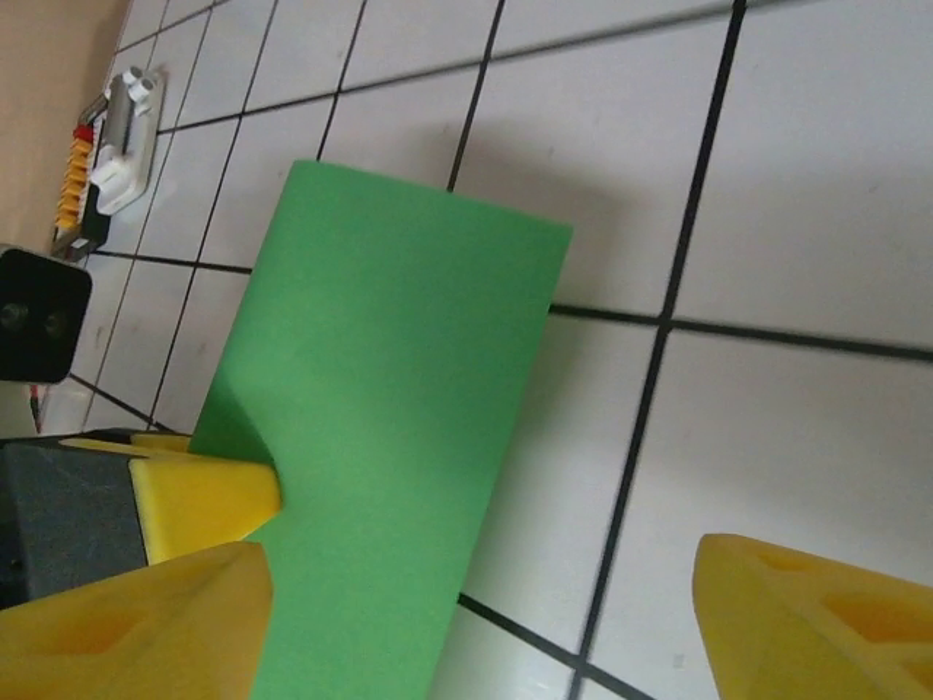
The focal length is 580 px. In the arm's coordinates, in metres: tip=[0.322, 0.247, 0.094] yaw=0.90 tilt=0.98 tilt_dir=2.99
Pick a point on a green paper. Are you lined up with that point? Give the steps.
Green paper: pixel (371, 378)
Where the gripper would land if it went straight down: (657, 563)
Offset right in the image ≈ -0.064 m
Offset up in the image ≈ 0.053 m
Image right, in the arm's axes = (cos(yaw), sin(yaw)) = (cos(0.90), sin(0.90)) = (0.622, 0.783)
Image up, in the arm's axes = (-sin(yaw), cos(yaw)) = (-0.783, 0.622)
Move = offset right × image right + offset up × image up = -0.064 × (0.622, 0.783) + 0.053 × (-0.783, 0.622) = (-0.081, -0.017) m
New position = tip + move = (0.322, 0.247) + (-0.081, -0.017) = (0.241, 0.230) m
Length of the move = √((-0.081)² + (-0.017)²) = 0.083 m
Lined up (within 0.02 m)? 0.083 ≥ 0.02, so no
